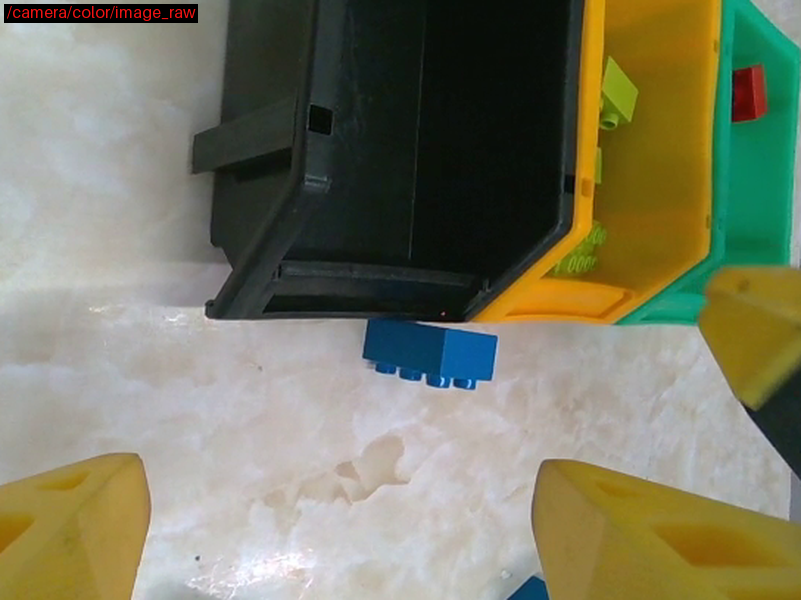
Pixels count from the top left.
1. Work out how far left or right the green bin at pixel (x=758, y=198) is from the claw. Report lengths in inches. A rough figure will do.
right 11 inches
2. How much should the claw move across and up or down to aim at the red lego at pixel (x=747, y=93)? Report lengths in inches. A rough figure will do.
right 10 inches, up 1 inch
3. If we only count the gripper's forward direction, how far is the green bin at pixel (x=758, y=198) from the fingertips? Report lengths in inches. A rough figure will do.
approx. 11 inches
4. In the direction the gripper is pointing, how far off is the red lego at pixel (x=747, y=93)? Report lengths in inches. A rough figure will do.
approx. 12 inches
